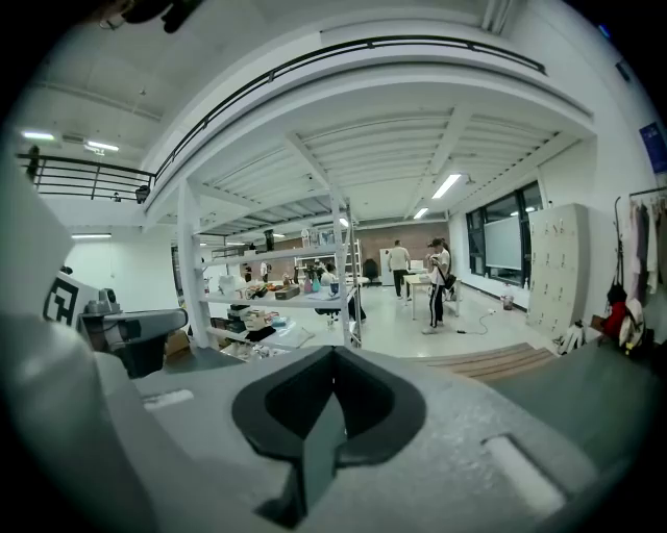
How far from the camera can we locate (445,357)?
1464 mm

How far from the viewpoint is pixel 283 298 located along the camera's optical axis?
129.0 centimetres

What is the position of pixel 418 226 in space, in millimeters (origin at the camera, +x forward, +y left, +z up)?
(4928, -2864, 1408)

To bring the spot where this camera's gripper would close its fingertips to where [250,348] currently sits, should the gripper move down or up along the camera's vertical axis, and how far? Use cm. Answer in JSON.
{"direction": "down", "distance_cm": 103.3}

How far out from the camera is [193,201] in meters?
1.618

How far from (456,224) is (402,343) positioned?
447.6cm

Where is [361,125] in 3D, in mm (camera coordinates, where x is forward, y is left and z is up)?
(1480, -315, 1685)

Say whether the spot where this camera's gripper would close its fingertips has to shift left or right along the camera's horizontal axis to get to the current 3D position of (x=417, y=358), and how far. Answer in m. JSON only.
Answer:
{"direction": "right", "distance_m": 0.990}

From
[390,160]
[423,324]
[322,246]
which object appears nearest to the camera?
[322,246]

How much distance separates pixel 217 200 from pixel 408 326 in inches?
178.95

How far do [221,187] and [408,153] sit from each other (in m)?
3.284

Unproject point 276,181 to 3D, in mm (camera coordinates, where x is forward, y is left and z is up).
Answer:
(2610, 1065, 1590)

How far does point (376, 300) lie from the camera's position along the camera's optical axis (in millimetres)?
4381

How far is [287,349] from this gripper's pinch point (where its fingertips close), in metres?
1.444

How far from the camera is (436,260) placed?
224.3 centimetres

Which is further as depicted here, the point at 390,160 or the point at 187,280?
the point at 390,160

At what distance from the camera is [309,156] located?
186.8 cm

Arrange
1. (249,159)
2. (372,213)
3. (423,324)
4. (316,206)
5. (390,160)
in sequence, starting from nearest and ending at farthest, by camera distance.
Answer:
(316,206)
(249,159)
(390,160)
(423,324)
(372,213)

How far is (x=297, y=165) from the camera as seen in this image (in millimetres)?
2215

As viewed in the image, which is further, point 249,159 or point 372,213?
point 372,213

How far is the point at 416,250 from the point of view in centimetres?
506.8

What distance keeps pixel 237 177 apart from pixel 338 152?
5.632 ft

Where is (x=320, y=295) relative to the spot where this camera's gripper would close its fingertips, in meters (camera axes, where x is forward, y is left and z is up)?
(1.234, 0.113, -0.184)

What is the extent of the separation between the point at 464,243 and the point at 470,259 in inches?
23.59

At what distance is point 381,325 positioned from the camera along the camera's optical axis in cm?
281.4

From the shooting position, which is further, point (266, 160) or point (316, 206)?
point (266, 160)

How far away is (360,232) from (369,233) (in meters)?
0.347
